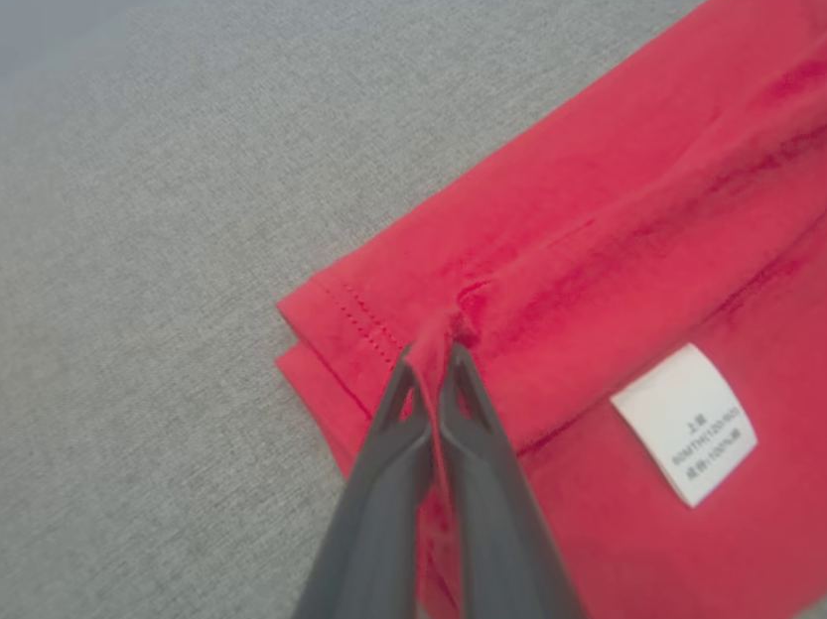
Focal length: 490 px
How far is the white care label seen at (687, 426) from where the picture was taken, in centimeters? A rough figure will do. 12
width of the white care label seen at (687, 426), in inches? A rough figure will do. 1
